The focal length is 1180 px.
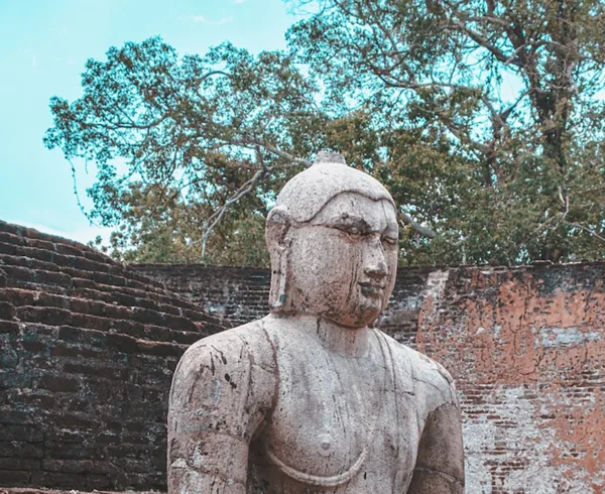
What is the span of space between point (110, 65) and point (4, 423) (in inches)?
362

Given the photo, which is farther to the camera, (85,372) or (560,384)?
(560,384)

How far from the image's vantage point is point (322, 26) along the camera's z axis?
54.7 ft

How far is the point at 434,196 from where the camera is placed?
14.6m

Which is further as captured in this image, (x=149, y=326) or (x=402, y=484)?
(x=149, y=326)

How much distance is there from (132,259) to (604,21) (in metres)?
7.09

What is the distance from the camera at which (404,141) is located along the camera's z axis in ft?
49.0

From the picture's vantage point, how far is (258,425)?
3162 millimetres

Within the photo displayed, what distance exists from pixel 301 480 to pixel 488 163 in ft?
42.6

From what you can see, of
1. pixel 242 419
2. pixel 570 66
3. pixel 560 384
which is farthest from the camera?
pixel 570 66

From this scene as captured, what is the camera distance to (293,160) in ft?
52.0

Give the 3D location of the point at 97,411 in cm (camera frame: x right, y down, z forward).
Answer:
(-149, 120, 855)

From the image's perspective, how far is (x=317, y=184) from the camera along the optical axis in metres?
3.38

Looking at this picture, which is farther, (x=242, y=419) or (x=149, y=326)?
(x=149, y=326)

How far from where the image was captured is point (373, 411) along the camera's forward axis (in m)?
3.29

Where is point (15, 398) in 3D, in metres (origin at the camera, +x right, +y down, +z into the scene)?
(-1.99, 1.05, 8.16)

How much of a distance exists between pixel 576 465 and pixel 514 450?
635 mm

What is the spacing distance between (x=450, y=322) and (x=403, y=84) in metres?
4.87

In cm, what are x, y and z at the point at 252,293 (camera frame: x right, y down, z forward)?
(-54, 51, 1282)

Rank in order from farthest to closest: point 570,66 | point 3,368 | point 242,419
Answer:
point 570,66 → point 3,368 → point 242,419

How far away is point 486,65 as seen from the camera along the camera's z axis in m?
16.7

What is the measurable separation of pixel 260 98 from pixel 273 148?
32.9 inches

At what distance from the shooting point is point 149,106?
1678cm
